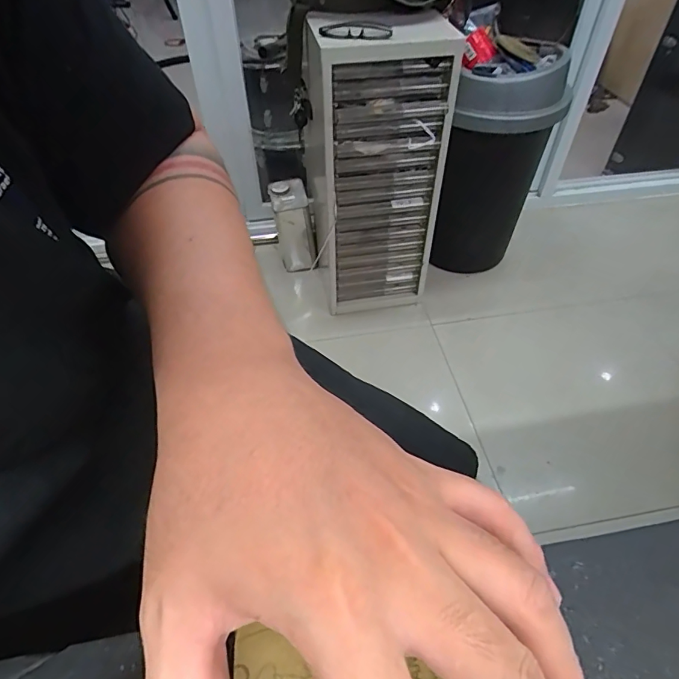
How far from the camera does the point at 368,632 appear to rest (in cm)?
12.8

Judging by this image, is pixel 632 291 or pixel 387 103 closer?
pixel 387 103

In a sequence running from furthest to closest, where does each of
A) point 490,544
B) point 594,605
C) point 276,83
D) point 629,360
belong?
point 276,83 > point 629,360 > point 594,605 > point 490,544

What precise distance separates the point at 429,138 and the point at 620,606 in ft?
3.270

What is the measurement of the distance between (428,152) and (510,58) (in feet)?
1.092

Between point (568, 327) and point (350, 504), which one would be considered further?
point (568, 327)

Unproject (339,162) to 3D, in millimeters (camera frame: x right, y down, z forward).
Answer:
(-1, -397, 1057)

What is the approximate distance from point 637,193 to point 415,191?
1.139 m

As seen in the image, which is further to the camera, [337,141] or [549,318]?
[549,318]

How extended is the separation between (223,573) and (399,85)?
1008 millimetres

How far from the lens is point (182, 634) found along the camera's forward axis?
0.475ft

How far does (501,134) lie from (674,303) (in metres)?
0.682

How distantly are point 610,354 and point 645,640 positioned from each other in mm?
1237

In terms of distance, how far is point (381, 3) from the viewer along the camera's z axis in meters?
0.918

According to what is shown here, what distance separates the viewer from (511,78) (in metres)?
1.068

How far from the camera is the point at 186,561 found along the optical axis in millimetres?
148

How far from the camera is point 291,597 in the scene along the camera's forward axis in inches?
5.21

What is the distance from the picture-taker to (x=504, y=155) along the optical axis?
45.19 inches

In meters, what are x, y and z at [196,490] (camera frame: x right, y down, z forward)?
(-0.047, 0.050, 0.156)

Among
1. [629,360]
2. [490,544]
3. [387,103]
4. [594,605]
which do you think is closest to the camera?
[490,544]

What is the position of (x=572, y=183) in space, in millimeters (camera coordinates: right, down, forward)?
(873, -586, 1764)

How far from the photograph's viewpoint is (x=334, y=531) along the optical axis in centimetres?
14.2

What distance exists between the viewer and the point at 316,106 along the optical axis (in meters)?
1.143
